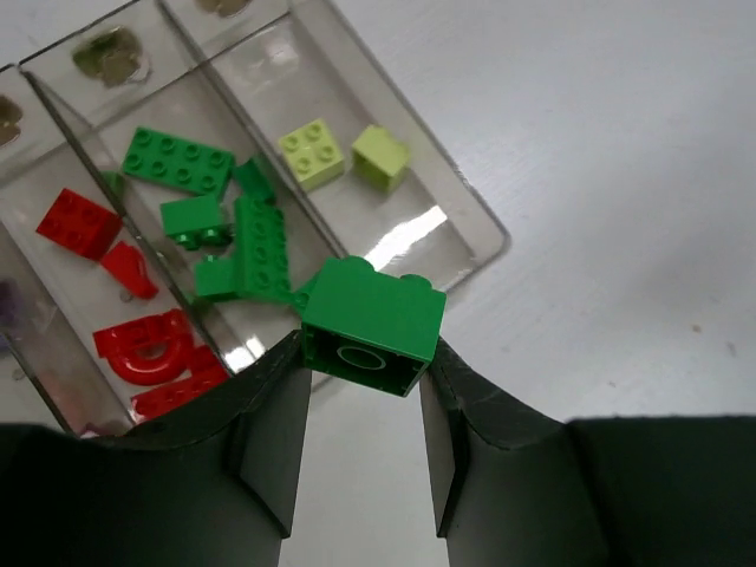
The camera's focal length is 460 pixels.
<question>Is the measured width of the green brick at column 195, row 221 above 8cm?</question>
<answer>No</answer>
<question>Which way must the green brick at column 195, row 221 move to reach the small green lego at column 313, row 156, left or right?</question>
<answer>Right</answer>
